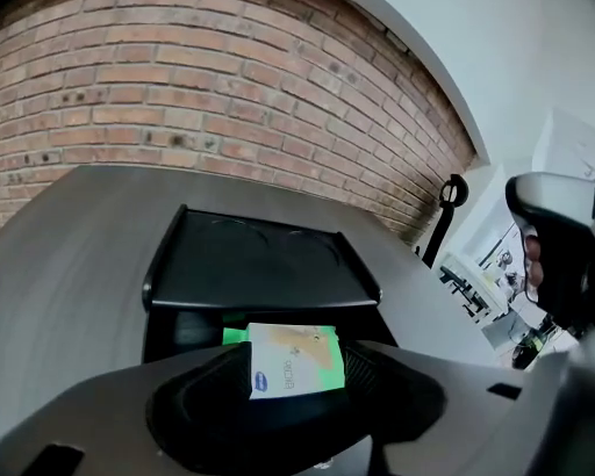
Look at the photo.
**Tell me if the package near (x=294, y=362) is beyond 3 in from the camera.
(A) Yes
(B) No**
A

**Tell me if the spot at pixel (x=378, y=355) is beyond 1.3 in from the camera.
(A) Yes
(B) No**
A

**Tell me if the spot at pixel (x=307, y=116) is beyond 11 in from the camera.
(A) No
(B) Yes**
B

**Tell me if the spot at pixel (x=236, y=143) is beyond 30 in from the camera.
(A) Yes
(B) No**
B

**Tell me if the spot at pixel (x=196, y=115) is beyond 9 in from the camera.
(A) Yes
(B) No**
A

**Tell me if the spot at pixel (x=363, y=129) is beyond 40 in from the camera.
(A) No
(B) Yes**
A

